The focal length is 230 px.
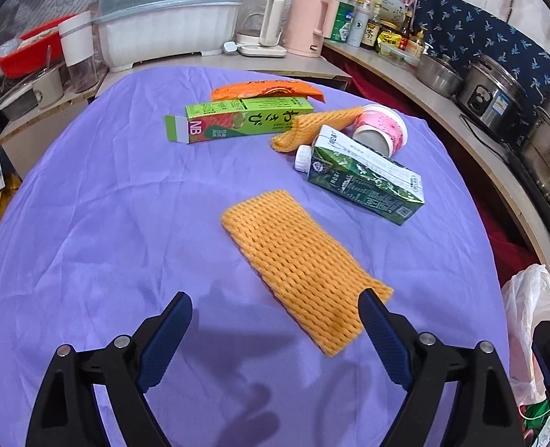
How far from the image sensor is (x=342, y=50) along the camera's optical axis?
0.606 meters

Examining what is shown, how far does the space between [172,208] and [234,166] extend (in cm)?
7.5

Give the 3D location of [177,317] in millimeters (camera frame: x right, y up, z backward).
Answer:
(-43, -41, -91)

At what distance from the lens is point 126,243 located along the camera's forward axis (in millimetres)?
158

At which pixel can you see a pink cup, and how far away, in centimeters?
(381, 128), 24.8 centimeters

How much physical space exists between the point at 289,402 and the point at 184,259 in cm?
12.5

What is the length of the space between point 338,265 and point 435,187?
0.242 metres

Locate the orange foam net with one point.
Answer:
(299, 261)

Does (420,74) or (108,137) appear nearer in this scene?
(108,137)

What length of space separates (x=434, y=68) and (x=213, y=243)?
89.9cm

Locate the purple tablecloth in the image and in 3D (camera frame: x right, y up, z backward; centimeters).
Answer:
(82, 246), at (-16.1, -1.9, -14.7)

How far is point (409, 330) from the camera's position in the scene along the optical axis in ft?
0.236

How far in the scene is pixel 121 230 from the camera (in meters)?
0.163

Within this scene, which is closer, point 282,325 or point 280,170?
point 282,325

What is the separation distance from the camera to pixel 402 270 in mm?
192

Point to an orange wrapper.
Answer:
(269,90)

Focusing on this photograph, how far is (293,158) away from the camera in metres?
0.248

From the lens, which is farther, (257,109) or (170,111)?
(170,111)

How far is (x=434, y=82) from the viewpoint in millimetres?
570

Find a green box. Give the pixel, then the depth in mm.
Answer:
[242, 118], 233 mm

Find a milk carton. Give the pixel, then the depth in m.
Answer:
[364, 174], 0.197 m

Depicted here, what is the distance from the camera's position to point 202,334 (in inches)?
5.31

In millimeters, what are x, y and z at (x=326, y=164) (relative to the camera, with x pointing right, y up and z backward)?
(46, 53, -200)
